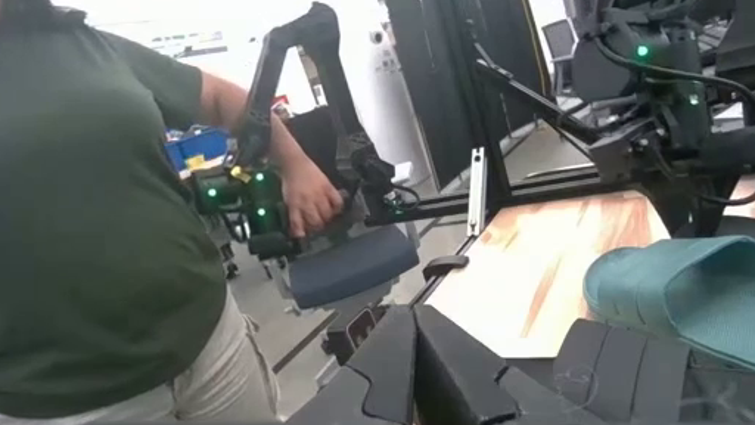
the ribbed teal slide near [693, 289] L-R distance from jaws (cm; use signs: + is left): -22.9
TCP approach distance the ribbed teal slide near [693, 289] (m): 0.218
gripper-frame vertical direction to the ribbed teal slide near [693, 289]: down
